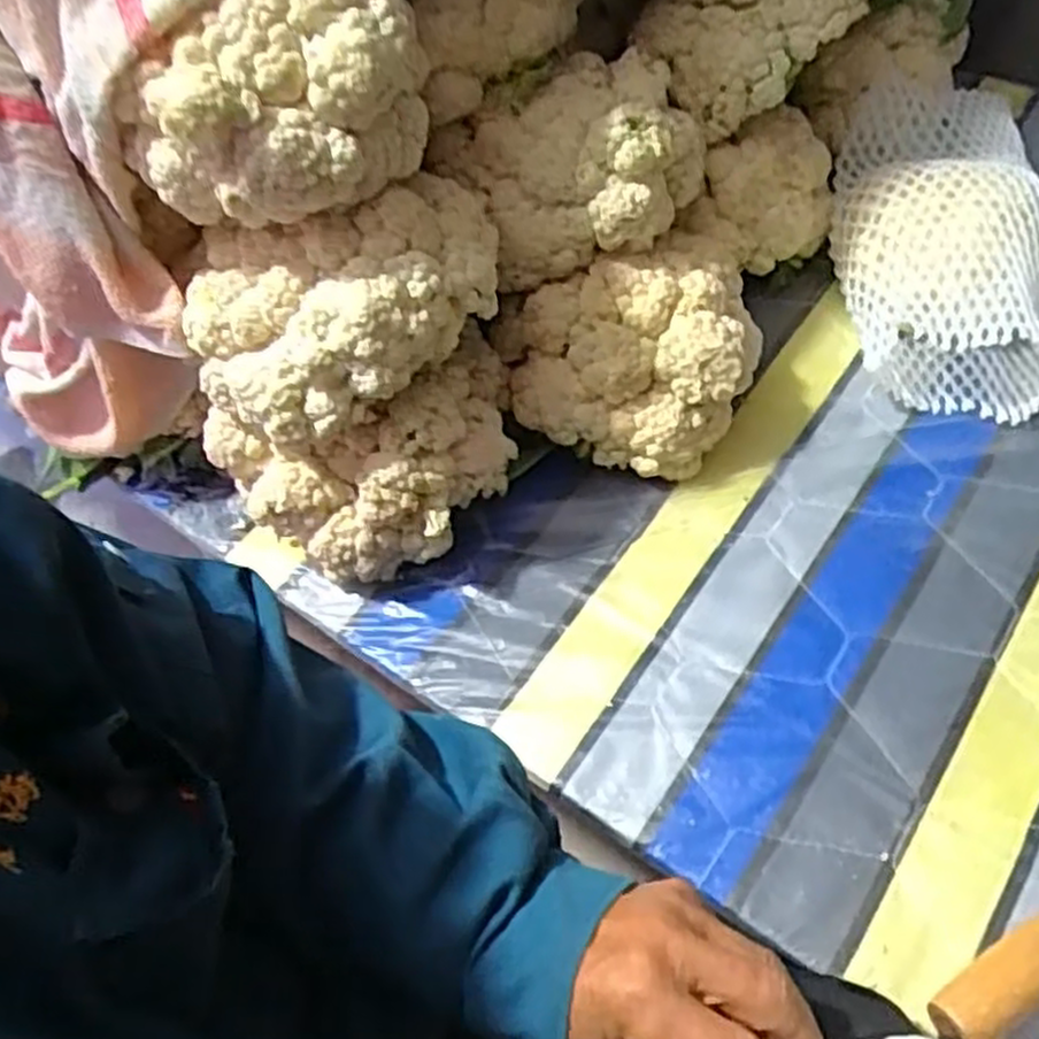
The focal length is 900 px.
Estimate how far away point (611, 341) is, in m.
0.549
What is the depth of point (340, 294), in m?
0.448
